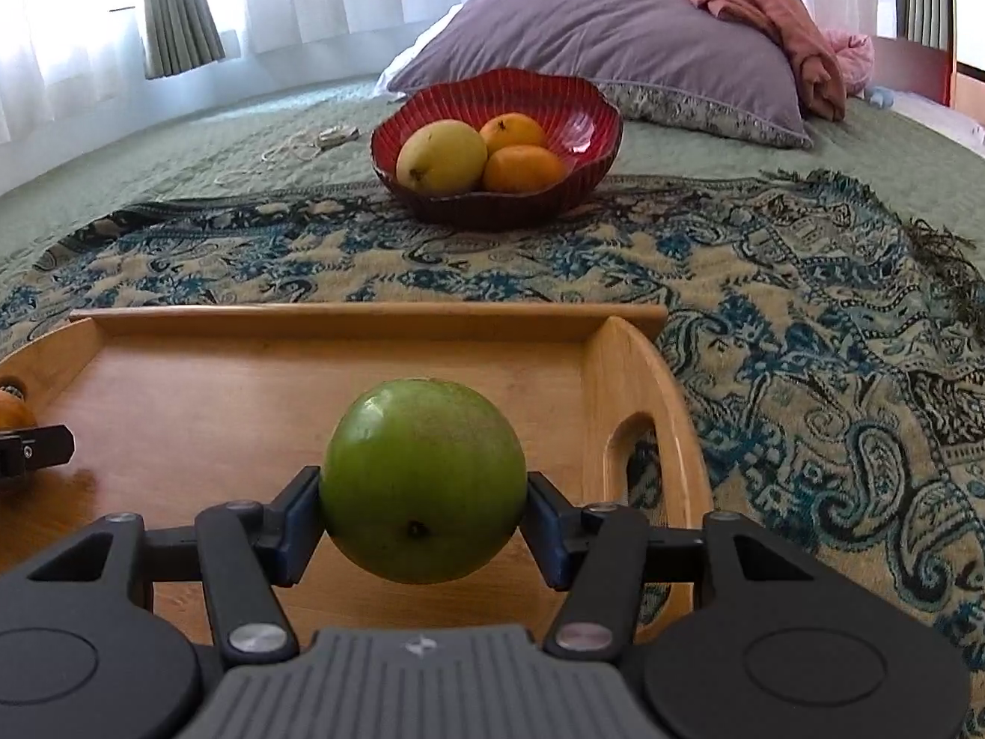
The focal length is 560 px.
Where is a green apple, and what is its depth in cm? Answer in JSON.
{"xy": [423, 480], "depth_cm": 10.8}
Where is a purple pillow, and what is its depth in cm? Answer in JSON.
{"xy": [595, 31], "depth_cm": 69.8}
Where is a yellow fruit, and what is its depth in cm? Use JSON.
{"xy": [441, 156], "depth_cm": 41.2}
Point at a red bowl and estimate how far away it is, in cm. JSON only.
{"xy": [581, 97], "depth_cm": 46.4}
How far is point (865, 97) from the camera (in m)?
0.832
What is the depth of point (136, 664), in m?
0.048
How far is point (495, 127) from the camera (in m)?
0.468
